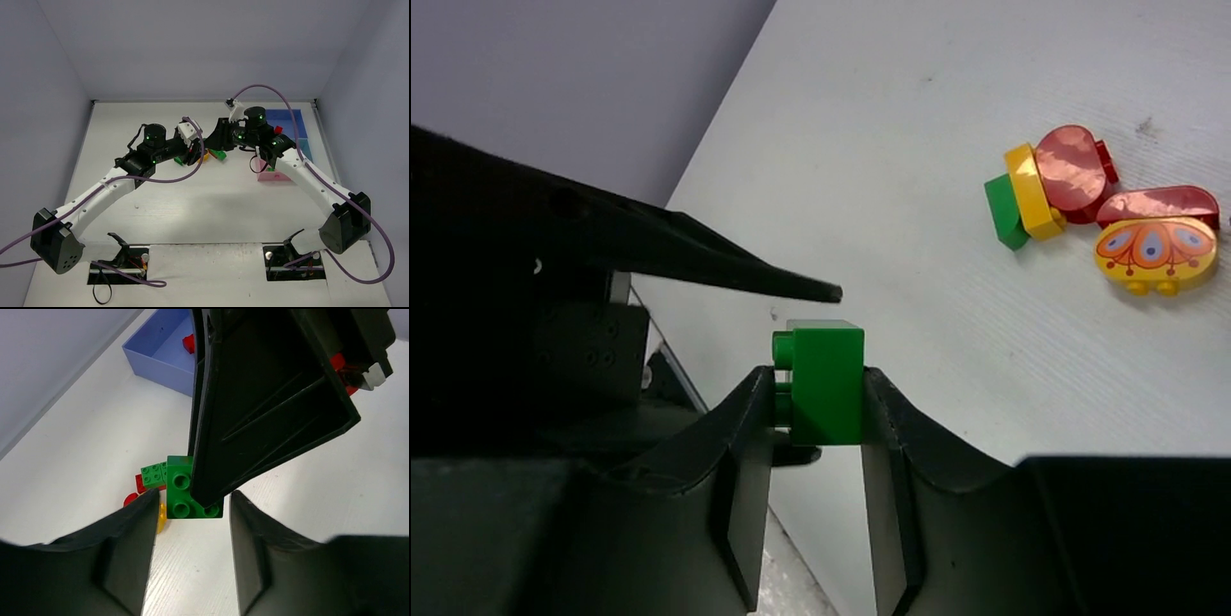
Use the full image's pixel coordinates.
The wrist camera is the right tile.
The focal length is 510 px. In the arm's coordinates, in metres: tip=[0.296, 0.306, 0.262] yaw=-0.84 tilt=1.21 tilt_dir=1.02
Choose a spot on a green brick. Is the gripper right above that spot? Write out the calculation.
Green brick: pixel (823, 367)
Spot straight below the gripper: (1052, 409)
Offset right in the picture ≈ 0.012 m (measured parallel to the ground, though from here the point appears left of the landing spot)
Offset up in the picture ≈ 0.000 m
Picture right, in the arm's axes = (cos(yaw), sin(yaw)) = (cos(-0.84), sin(-0.84)) = (0.667, -0.745)
Picture up, in the arm's axes = (-sin(yaw), cos(yaw)) = (0.745, 0.667)
Move = offset right × picture right + offset up × picture up = 0.012 × (0.667, -0.745) + 0.000 × (0.745, 0.667) = (0.008, -0.009) m
Goal = tip + move = (0.296, 0.306) + (0.008, -0.009) = (0.304, 0.297) m
Distance to move = √(0.008² + (-0.009)²) = 0.012 m
Lined up (within 0.02 m)? 0.012 < 0.02, so yes
